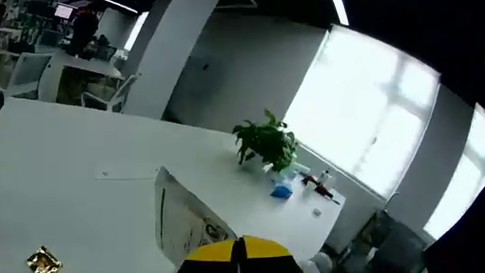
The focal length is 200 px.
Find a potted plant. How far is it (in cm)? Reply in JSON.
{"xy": [268, 141], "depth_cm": 112.3}
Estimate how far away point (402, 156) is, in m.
1.746
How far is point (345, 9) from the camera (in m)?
1.647
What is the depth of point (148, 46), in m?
2.511
